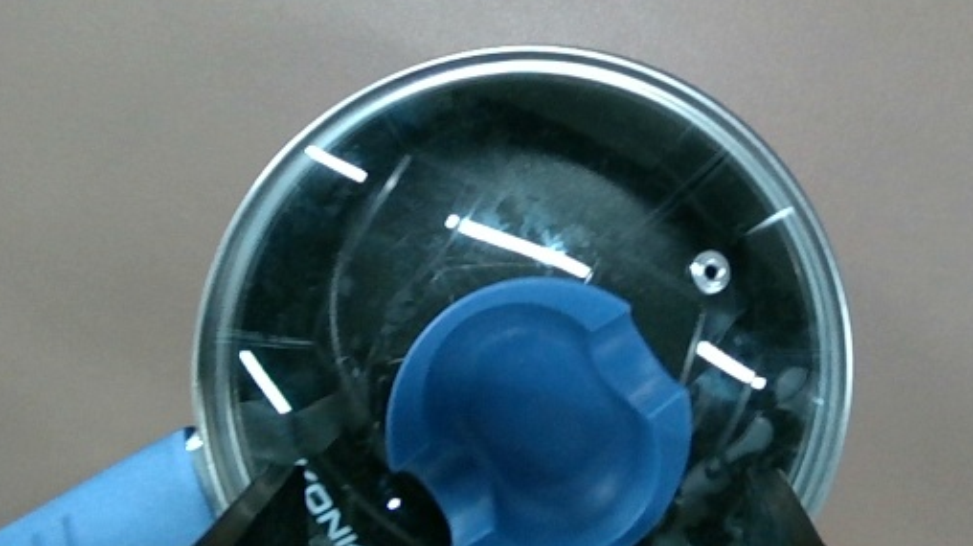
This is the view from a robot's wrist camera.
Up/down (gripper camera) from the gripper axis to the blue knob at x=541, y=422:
up
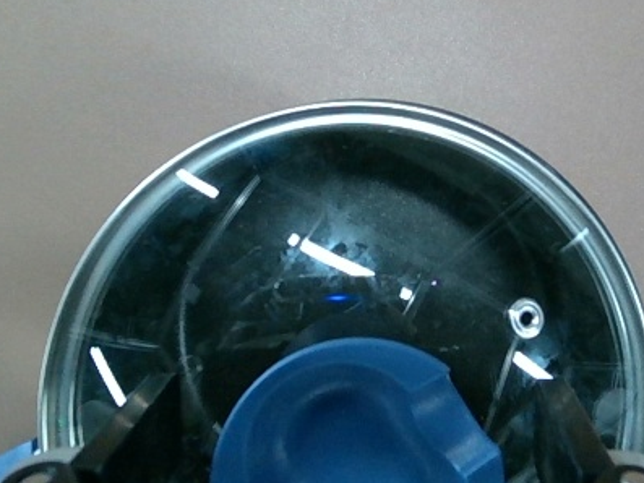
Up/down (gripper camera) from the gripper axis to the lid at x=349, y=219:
up
